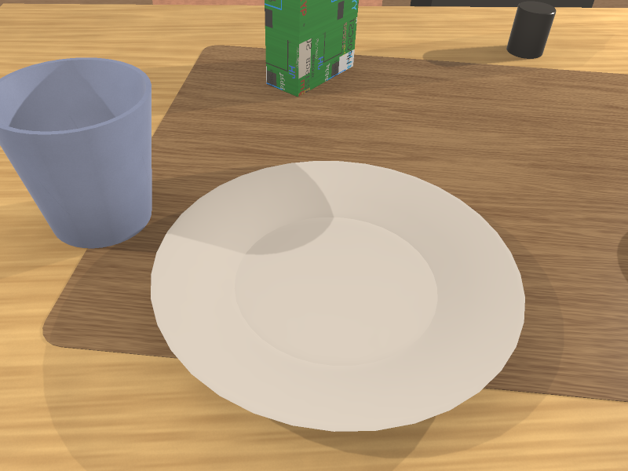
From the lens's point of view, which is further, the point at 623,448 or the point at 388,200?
the point at 388,200

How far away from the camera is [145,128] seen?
0.317m

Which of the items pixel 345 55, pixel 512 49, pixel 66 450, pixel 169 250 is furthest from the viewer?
pixel 512 49

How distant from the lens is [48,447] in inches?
9.85

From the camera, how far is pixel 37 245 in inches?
13.68

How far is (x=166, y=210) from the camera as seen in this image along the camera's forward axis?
14.81 inches

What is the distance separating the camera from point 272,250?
1.132ft

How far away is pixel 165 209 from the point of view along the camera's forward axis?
14.84 inches

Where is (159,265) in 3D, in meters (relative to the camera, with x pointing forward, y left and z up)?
(0.311, 0.086, -0.017)

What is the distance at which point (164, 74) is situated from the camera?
52.7 cm

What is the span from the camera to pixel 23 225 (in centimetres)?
36.1

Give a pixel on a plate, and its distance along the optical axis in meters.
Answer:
(337, 296), 0.318 meters

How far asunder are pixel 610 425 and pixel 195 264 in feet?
0.752

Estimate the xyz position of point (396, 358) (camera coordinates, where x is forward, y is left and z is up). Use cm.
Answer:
(28.6, -4.2, -6.3)

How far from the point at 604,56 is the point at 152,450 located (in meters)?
0.590

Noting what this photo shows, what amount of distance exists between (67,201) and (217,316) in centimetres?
10.8

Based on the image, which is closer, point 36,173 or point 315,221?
point 36,173

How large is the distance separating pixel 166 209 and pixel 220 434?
17.2 cm
